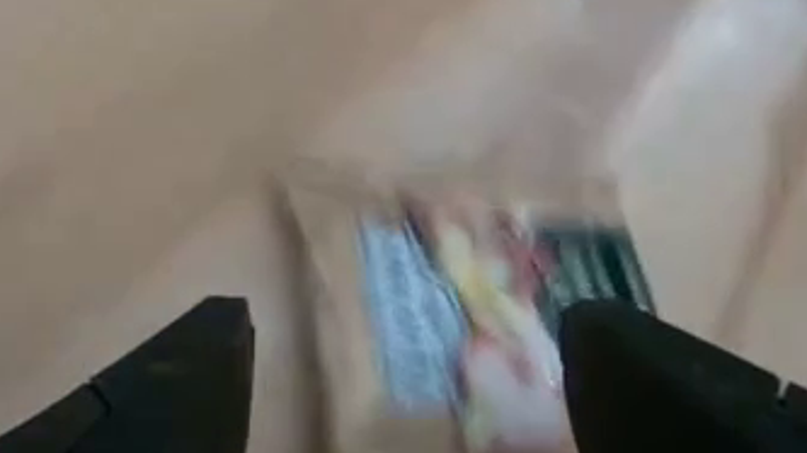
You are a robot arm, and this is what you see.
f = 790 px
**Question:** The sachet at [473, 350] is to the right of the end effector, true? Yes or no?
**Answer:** Yes.

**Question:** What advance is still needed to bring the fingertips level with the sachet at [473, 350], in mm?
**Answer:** Around 20 mm.

